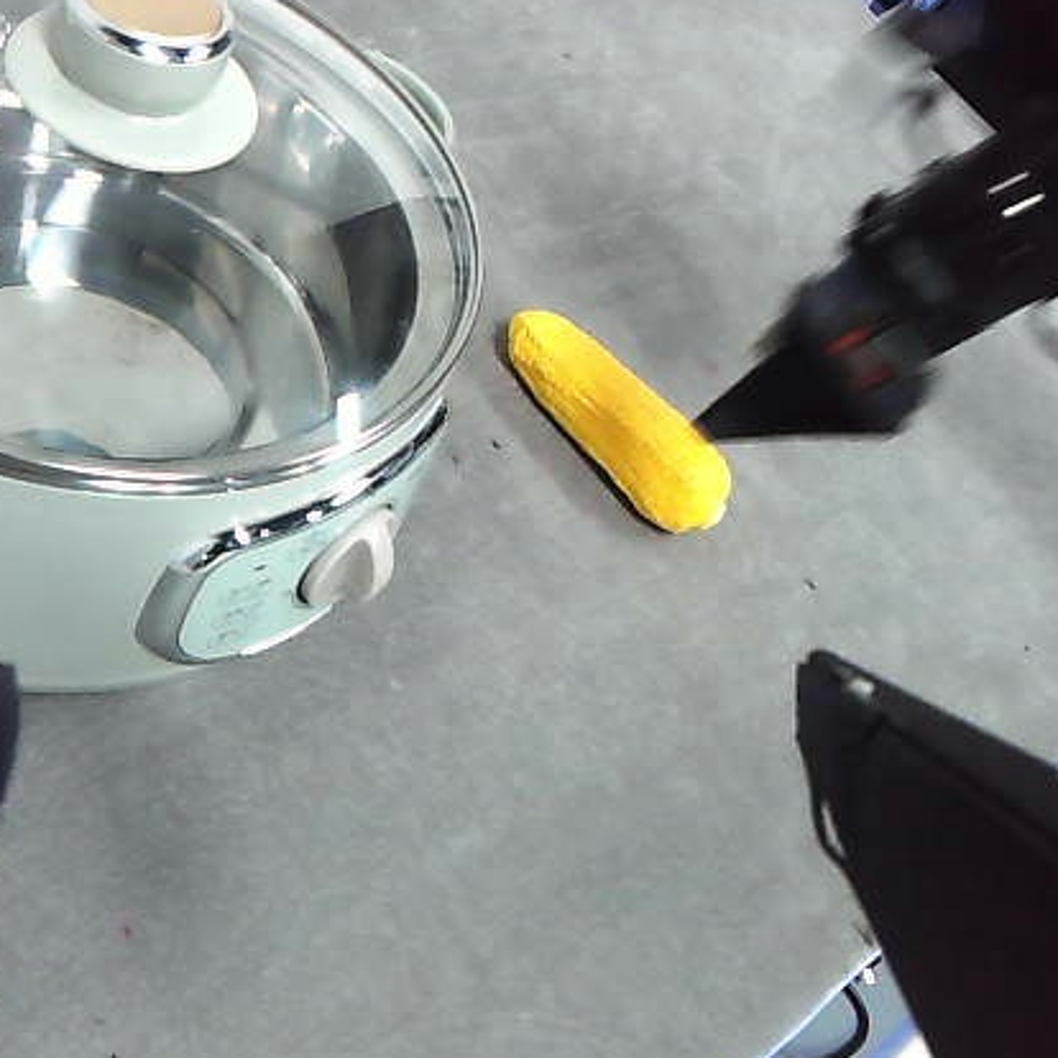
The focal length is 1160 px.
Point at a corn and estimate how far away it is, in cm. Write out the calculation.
Location: (673, 474)
Opposite edges: (515, 317), (717, 519)
Size in pixels = √((717 − 515)² + (519 − 317)²) = 286 px
Actual size ≈ 13.6 cm
Depth = focal length × actual size ÷ size in pixels = 1160 × 13.6 ÷ 286 = 55.2 cm
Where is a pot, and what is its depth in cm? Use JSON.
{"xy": [60, 274], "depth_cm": 47.2}
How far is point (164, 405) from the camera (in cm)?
46.2
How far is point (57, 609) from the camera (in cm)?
32.6
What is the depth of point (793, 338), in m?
0.478
